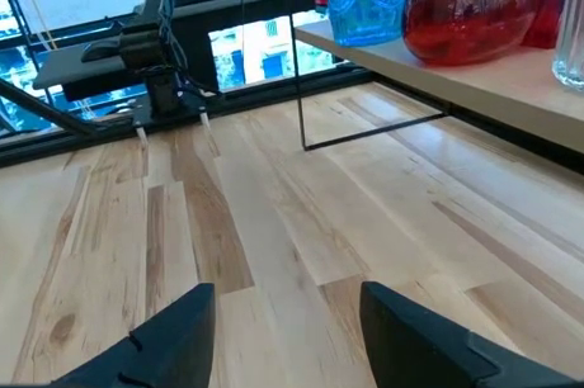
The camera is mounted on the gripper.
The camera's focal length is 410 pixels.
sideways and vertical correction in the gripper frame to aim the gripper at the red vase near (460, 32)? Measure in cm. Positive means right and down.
(+9.8, -7.7)
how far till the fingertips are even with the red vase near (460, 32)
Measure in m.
0.141
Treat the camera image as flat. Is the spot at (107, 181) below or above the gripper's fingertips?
above
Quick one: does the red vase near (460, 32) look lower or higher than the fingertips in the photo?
higher
